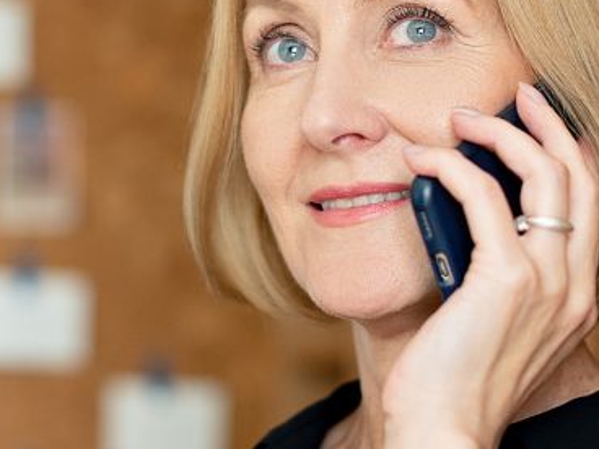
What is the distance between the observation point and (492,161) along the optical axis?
54.1 inches

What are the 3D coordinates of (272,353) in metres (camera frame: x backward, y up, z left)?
(-4.07, -0.24, 0.05)

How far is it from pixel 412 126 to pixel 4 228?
8.64ft

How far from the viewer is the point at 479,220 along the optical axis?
51.6 inches

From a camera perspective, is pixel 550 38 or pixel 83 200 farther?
pixel 83 200

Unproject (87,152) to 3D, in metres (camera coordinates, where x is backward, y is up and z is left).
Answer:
(-4.01, 0.13, 0.38)

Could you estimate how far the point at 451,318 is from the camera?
130 centimetres

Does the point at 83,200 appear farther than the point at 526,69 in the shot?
Yes

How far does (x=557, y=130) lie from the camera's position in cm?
138

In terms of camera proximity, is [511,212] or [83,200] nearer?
[511,212]

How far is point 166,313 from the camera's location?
4.02m

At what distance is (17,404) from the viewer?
3957 millimetres

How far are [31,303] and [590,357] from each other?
8.40 ft

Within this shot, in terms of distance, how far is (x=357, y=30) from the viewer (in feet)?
4.71

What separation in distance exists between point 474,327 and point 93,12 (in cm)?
282

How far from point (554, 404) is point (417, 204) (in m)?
0.20

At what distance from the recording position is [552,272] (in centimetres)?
133

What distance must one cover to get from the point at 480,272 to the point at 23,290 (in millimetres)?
2731

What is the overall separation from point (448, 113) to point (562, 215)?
11cm

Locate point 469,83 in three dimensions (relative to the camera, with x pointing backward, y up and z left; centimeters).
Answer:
(-141, 9, -11)

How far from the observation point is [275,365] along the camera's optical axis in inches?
160
